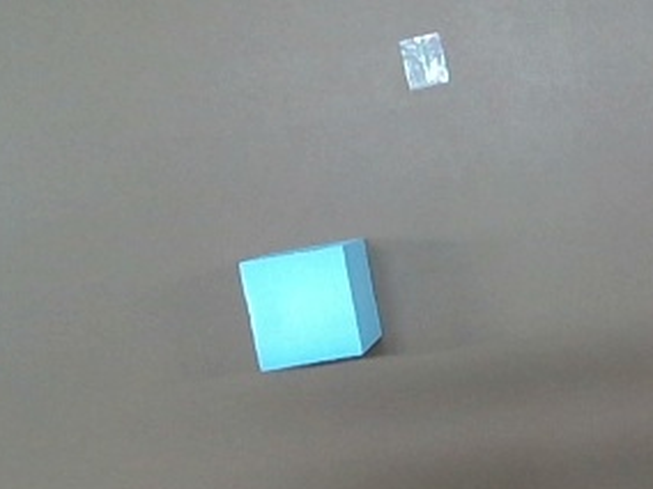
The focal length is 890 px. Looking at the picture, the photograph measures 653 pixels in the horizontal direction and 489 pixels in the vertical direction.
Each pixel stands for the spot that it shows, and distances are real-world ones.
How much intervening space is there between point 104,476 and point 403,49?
1.081ft

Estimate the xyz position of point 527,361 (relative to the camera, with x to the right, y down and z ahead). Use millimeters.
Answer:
(122, 71, 529)

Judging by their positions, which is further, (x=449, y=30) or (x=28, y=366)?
(x=28, y=366)

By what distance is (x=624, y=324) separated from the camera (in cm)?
51.2

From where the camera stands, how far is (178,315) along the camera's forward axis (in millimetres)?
577

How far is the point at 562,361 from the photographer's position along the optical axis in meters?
0.523

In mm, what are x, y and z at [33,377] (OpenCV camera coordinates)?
(-181, 85, 604)

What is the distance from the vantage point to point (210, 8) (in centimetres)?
55.2

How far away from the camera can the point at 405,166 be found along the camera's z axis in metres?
0.535

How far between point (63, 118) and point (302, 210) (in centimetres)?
15.6

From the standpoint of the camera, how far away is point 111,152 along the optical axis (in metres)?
0.576

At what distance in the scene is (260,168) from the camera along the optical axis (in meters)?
0.555

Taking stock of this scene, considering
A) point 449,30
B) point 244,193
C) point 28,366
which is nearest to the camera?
point 449,30

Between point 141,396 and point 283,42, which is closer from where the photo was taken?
point 283,42

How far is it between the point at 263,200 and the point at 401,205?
8.4 cm

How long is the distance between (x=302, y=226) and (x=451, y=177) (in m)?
0.096

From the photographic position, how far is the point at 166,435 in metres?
0.587

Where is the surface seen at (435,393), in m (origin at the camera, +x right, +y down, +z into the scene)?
(0.067, 0.092, 0.544)

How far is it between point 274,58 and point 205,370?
197 mm

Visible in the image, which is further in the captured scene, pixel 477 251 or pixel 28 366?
pixel 28 366

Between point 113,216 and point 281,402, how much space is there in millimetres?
154

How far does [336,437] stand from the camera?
0.561 meters

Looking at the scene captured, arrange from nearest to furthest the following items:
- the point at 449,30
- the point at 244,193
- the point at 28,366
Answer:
the point at 449,30
the point at 244,193
the point at 28,366
